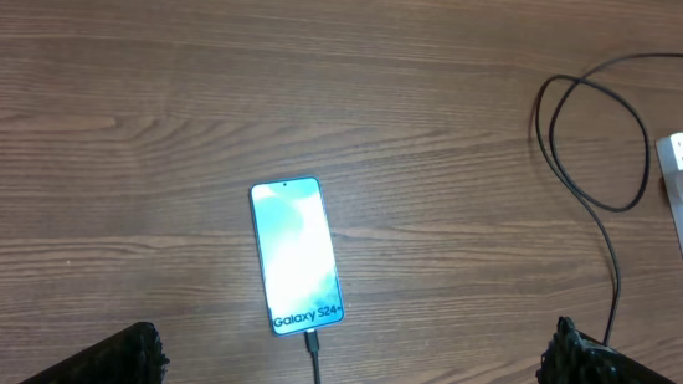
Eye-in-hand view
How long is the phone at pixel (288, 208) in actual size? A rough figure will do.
~16 cm
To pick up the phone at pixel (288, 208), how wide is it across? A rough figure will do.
~8 cm
